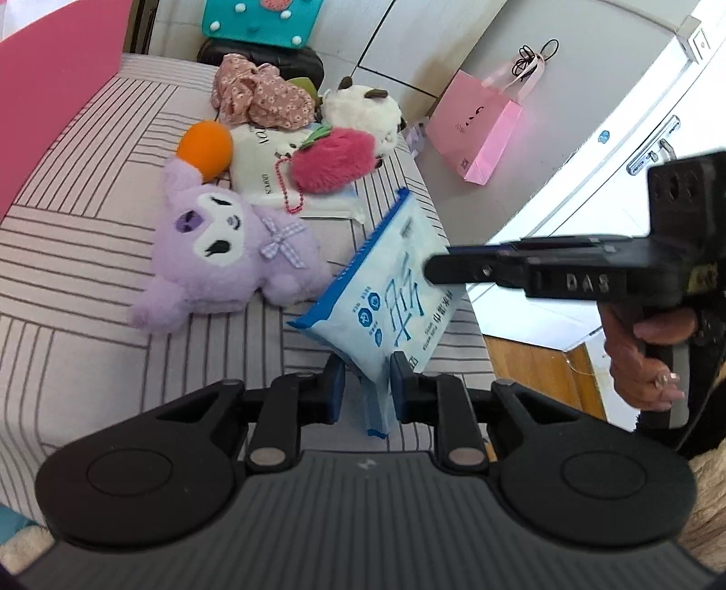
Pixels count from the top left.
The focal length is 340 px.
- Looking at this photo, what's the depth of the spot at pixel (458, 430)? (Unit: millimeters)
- Estimated at 71 millimeters.
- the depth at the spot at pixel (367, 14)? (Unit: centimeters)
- Depth: 82.1 centimeters.
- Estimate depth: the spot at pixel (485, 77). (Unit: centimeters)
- 91.5 centimeters, roughly.
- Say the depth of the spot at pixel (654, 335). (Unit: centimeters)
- It's about 13.4 centimeters away.
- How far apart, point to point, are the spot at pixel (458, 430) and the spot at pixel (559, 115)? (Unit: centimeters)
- ~86.1 centimeters
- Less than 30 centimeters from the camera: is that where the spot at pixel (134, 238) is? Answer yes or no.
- yes
